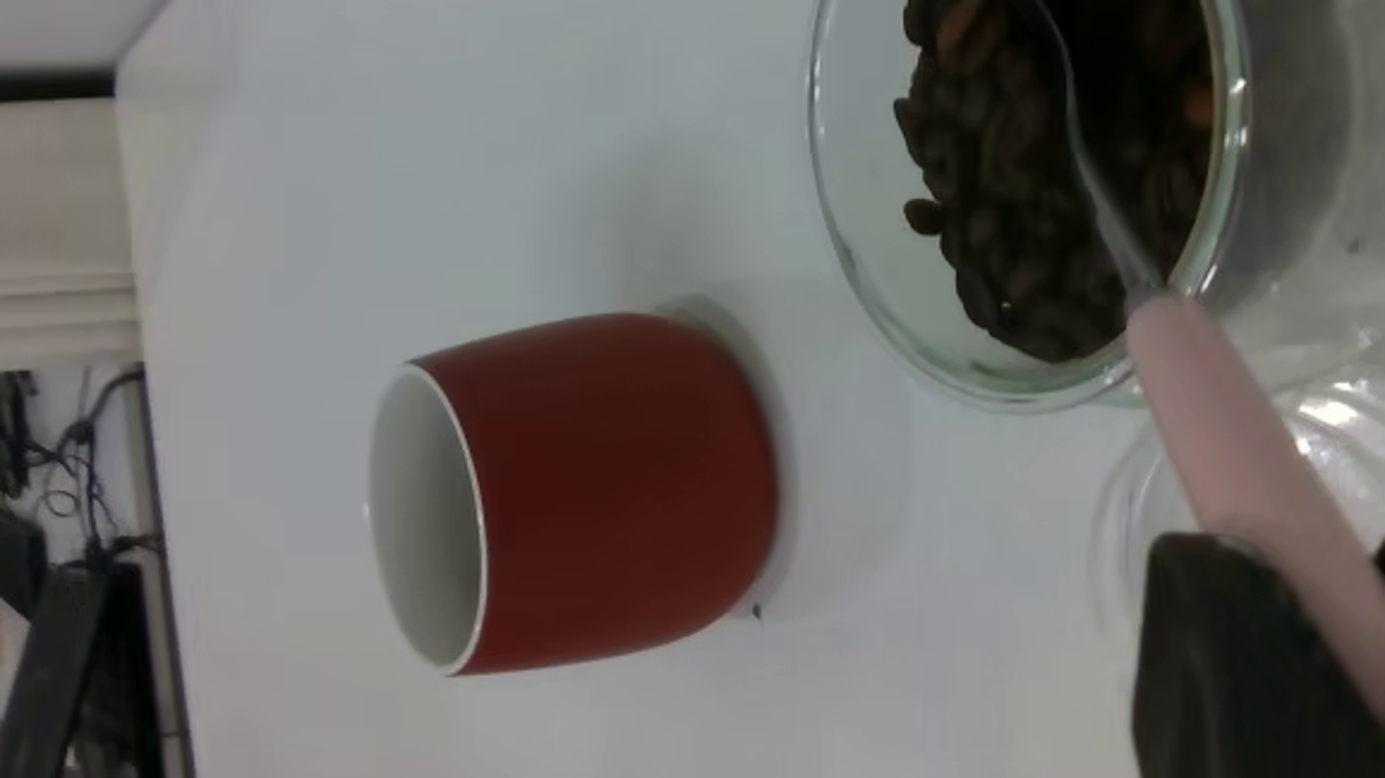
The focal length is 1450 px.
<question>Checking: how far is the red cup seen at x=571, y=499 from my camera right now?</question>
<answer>35.2cm.</answer>
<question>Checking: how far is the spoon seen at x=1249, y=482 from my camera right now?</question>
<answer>12.7cm.</answer>
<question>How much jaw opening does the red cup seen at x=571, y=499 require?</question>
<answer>11.2cm.</answer>
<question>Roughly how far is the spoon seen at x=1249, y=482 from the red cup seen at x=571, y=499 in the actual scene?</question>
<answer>24.3cm.</answer>
